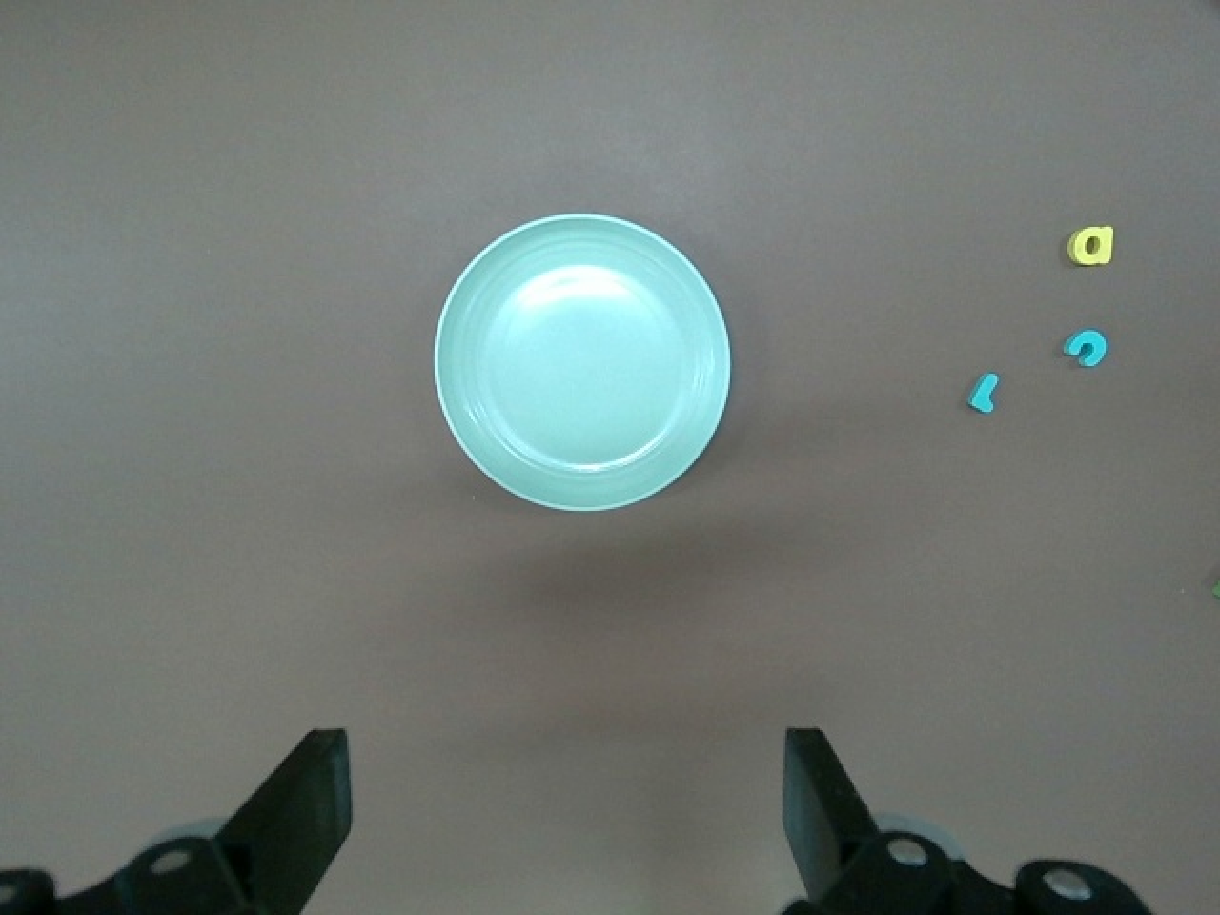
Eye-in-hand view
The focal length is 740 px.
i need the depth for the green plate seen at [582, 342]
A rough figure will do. around 50 centimetres
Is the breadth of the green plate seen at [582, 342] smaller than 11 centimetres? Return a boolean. false
